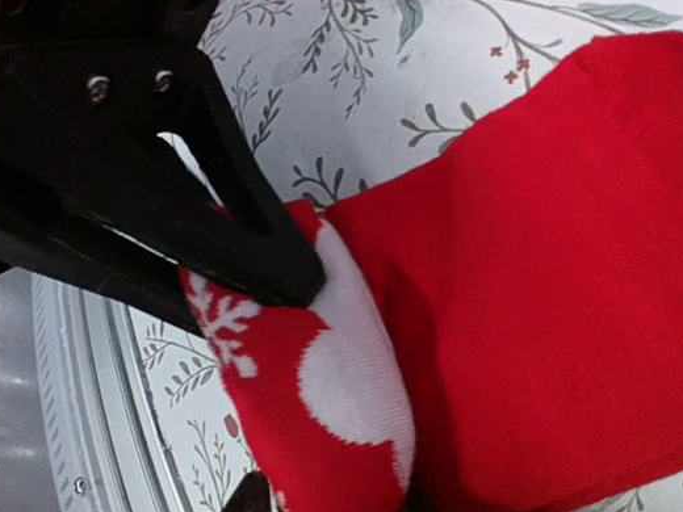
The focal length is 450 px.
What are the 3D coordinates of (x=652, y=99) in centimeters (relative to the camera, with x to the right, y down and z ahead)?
(6.7, -3.3, 7.6)

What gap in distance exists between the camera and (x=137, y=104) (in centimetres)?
9.1

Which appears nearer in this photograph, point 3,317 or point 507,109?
point 507,109

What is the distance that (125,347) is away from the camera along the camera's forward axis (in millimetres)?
186

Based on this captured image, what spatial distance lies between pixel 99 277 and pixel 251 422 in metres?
0.045

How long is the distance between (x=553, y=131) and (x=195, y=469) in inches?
5.90

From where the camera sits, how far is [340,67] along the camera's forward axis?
0.145 m

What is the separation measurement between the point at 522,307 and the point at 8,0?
0.122 metres

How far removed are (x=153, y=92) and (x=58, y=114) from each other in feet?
0.106

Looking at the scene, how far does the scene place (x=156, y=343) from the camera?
0.559 ft

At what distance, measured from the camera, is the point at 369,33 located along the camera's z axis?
0.464ft

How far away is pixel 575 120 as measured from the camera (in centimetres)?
8.7

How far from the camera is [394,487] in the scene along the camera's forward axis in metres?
0.073

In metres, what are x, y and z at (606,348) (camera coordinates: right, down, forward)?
(0.050, 0.017, 0.073)

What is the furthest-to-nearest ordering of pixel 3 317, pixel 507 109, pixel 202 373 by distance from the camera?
pixel 3 317 > pixel 202 373 > pixel 507 109

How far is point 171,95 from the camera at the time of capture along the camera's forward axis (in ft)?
0.329

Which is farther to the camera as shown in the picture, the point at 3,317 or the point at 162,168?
the point at 3,317

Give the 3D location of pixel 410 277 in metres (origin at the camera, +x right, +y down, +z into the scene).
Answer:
(0.016, 0.005, 0.104)

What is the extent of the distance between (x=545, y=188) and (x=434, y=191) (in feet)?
0.092

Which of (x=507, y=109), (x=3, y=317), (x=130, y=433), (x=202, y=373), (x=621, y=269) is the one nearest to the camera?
(x=621, y=269)

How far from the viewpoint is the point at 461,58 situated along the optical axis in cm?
11.6

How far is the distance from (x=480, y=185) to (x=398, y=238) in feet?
0.078

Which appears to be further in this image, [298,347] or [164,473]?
[164,473]
